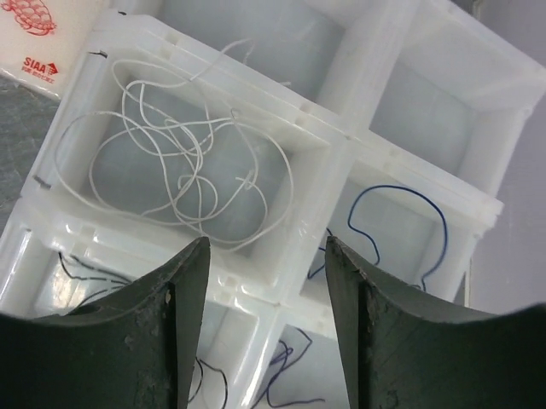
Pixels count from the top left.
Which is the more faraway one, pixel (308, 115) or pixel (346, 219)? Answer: pixel (346, 219)
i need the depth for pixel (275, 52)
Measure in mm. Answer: 283 millimeters
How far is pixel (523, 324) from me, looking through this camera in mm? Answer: 39 millimeters
